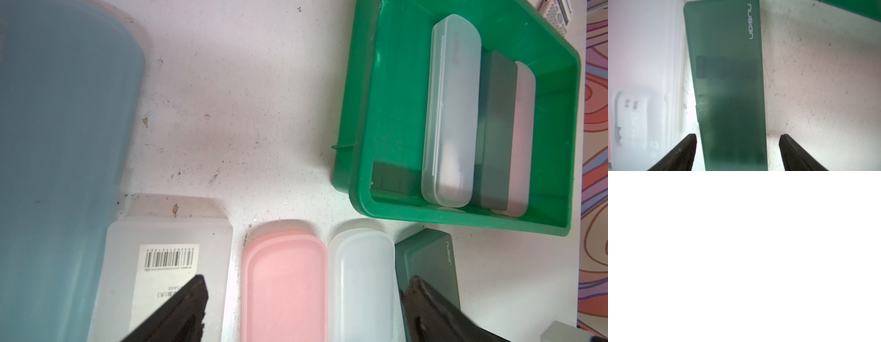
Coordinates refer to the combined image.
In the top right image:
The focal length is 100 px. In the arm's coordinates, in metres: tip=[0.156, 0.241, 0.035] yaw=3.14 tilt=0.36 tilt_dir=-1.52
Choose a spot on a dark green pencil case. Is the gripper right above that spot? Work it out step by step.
Dark green pencil case: pixel (726, 74)
Spot straight below the gripper: (742, 136)
Error right in the picture ~ -0.016 m
Error up in the picture ~ 0.061 m
Picture right, in the arm's axes = (cos(yaw), sin(yaw)) = (cos(3.14), sin(3.14)) = (-1.000, 0.002)
Picture up, in the arm's axes = (-sin(yaw), cos(yaw)) = (-0.002, -1.000)
Move = error right * picture right + error up * picture up = -0.016 * (-1.000, 0.002) + 0.061 * (-0.002, -1.000) = (0.016, -0.061) m
New position = tip + move = (0.156, 0.241) + (0.016, -0.061) = (0.172, 0.180) m
Distance to move = sqrt(0.016**2 + (-0.061)**2) = 0.063 m
Lined up (within 0.02 m)? 0.063 >= 0.02, so no
